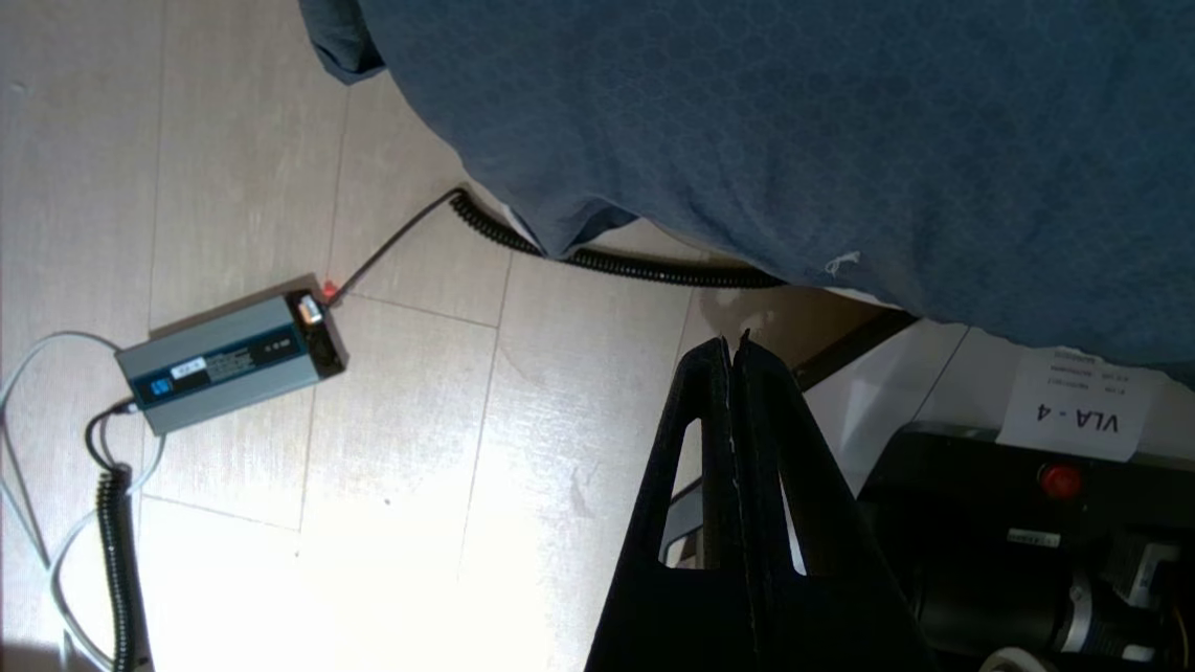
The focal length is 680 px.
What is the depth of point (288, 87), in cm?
69.7
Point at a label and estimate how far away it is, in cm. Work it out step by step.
Pixel: (1078, 411)
Edge pixels: (1012, 391), (1144, 424)
Span in the image = sqrt((1144 - 1012)^2 + (424 - 391)^2) = 136 px
Actual span ≈ 9.8 cm
Distance = focal length * actual span / span in the image = 680 * 9.8 / 136 = 49.0 cm
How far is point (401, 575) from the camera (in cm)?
85.2
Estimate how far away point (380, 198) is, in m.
0.73
